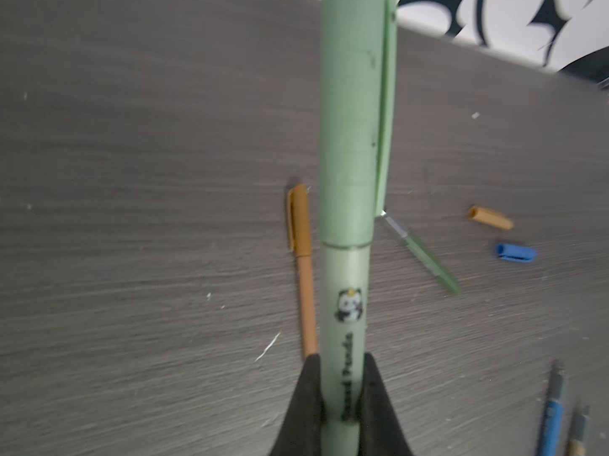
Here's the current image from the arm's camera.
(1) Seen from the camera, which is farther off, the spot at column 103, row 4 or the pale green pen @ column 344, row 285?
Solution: the spot at column 103, row 4
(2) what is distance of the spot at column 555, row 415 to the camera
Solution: 10.8 inches
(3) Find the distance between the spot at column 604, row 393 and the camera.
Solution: 12.4 inches
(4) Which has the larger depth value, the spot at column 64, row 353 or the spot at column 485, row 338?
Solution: the spot at column 485, row 338
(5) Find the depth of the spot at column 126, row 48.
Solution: 9.3 inches
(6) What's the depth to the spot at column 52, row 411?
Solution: 7.3 inches
